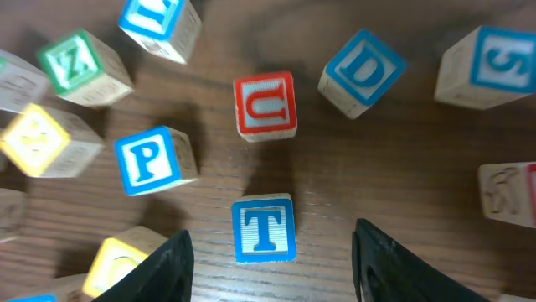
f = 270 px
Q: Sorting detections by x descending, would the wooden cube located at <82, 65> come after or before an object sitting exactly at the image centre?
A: after
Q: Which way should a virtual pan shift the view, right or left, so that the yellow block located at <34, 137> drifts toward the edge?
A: right
